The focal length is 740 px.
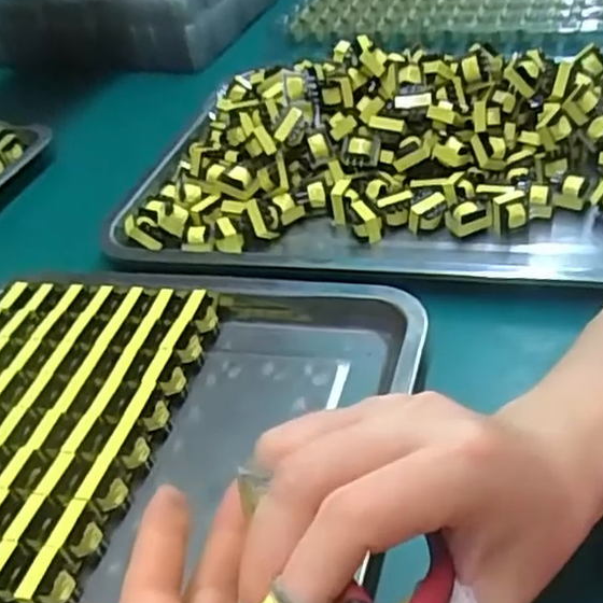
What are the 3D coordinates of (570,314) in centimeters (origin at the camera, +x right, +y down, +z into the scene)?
(14.9, 0.8, 39.9)

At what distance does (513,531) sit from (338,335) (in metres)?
0.233

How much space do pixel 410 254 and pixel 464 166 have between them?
0.078m

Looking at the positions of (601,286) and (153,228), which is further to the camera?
(153,228)

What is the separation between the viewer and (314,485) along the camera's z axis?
0.651ft

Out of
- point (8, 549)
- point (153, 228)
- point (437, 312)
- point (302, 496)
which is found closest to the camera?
point (302, 496)

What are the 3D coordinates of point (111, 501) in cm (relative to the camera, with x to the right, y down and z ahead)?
(-8.9, 9.5, 35.2)

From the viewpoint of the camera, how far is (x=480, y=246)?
1.538 feet

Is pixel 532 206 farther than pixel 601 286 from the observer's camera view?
Yes

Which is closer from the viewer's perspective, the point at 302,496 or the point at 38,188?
the point at 302,496

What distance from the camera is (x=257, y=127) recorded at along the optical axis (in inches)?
20.20

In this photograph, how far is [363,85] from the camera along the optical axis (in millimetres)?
541

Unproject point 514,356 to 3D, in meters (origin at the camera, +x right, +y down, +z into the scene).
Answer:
(0.116, 0.030, 0.392)

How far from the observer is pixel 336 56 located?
607 millimetres

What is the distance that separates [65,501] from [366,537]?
0.214 m

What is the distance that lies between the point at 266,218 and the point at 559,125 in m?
0.205

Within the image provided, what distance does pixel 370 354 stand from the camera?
0.411 meters

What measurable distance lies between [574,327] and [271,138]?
0.242 m

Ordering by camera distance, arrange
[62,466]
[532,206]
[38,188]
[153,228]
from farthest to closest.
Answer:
[38,188] > [153,228] > [532,206] > [62,466]

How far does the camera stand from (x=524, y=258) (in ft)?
1.488

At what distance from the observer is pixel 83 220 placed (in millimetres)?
667

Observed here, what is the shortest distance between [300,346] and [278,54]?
427mm

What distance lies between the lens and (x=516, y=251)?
0.459 metres
